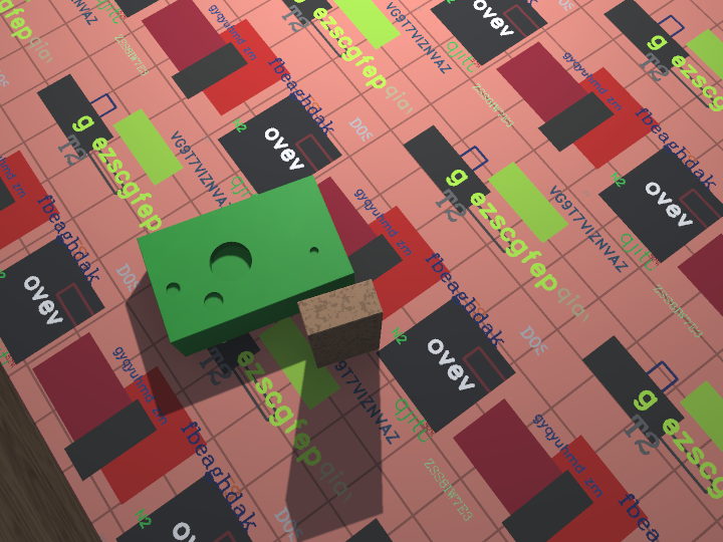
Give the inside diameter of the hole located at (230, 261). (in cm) 4.0 cm
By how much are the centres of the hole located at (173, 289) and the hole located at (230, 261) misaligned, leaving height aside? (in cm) 5.8 cm
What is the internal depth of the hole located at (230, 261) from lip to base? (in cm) 1.2 cm
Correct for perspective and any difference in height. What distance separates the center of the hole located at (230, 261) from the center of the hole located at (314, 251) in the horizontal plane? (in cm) 7.9 cm
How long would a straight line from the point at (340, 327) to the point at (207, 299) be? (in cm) 15.3 cm
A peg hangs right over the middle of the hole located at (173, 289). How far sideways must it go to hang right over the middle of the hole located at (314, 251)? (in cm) 13.5 cm
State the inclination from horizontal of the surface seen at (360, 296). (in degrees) 0°
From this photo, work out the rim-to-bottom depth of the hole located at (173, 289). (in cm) 0.4 cm
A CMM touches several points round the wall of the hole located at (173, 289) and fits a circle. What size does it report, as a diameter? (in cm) 1.3 cm
